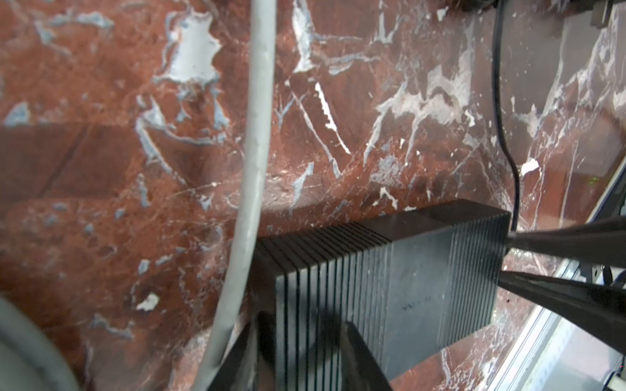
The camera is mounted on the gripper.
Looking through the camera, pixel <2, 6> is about 6 centimetres away.
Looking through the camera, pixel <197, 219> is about 9 centimetres away.
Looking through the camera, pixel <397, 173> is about 14 centimetres away.
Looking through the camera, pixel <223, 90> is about 8 centimetres away.
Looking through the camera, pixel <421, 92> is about 13 centimetres away.
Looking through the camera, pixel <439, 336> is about 13 centimetres away.
